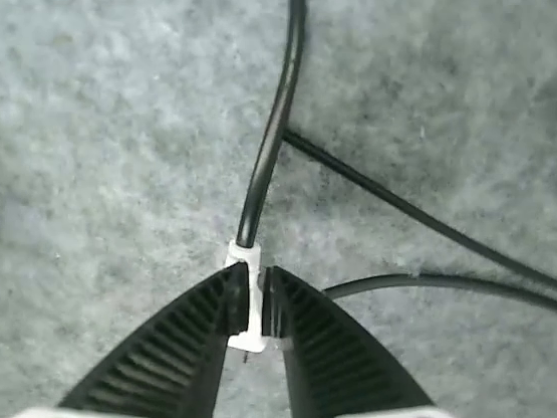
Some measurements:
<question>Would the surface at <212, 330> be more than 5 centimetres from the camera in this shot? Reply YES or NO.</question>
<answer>YES</answer>
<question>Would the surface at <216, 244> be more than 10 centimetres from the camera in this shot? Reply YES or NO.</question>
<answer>YES</answer>
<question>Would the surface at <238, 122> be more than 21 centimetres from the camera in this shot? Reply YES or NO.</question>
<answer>NO</answer>
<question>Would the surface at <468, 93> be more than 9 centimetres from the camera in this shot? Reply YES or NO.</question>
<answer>YES</answer>
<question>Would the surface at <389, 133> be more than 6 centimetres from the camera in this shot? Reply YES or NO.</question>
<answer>YES</answer>
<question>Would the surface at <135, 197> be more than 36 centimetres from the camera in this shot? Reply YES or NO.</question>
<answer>NO</answer>
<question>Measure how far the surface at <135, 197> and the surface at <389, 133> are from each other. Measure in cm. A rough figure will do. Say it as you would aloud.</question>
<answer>Eight centimetres</answer>
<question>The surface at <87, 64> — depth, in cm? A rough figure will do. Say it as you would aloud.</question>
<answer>Fourteen centimetres</answer>
